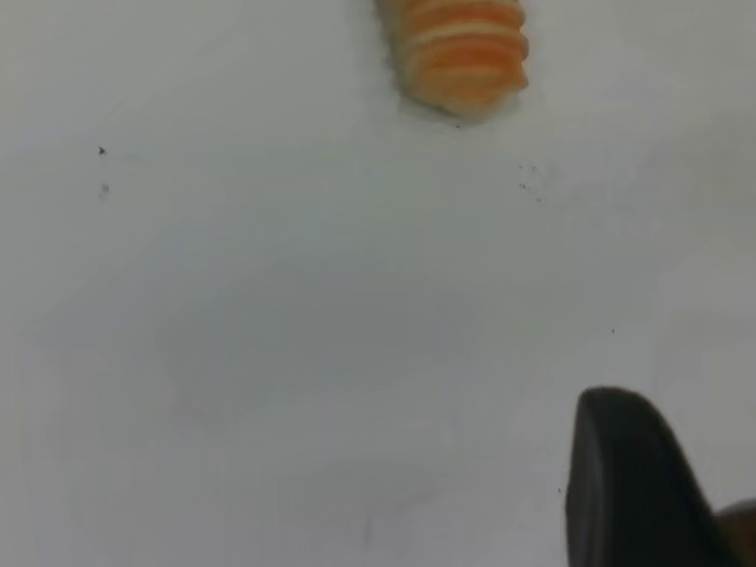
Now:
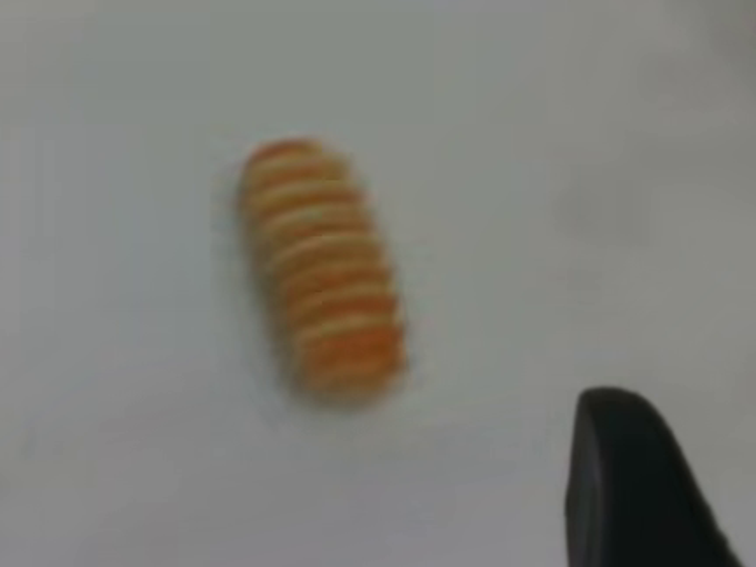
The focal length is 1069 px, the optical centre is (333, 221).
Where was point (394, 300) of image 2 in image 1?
[520, 14]
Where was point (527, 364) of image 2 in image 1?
[646, 102]
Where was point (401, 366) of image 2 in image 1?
[521, 82]
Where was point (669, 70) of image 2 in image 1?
out of view
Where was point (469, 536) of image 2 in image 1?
[565, 256]
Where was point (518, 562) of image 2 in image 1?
[612, 284]
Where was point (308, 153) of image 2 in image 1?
out of view
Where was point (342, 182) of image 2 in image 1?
out of view
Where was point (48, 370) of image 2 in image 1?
[161, 63]
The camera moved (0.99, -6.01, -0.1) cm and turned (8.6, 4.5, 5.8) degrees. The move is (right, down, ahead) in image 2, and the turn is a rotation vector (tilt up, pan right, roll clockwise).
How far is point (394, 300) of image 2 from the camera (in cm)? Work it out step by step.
In image 1: (520, 14)
Lens distortion: small
Corrected for the turn = (520, 14) rotated by (-8.6, -4.5, -5.8) degrees = (419, 165)
Parallax in y = 165 − 300 = -135 px
Pixels from centre = 165 − 221 = -56 px
Depth = (focal length × move down − pixels from centre × move ahead) / parallax = (1069 × (-6.01) − (-56) × (-0.1)) / (-135) = (-6424.69 − 5.6) / (-135) = -6430.29 / (-135) = 47.6 cm
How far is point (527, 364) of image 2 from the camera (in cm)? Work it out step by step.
In image 1: (646, 102)
Lens distortion: small
Corrected for the turn = (646, 102) rotated by (-8.6, -4.5, -5.8) degrees = (550, 238)
Parallax in y = 238 − 364 = -126 px
Pixels from centre = 238 − 221 = 17 px
Depth = (focal length × move down − pixels from centre × move ahead) / parallax = (1069 × (-6.01) − 17 × (-0.1)) / (-126) = (-6424.69 − (-1.7)) / (-126) = -6422.99 / (-126) = 51.0 cm
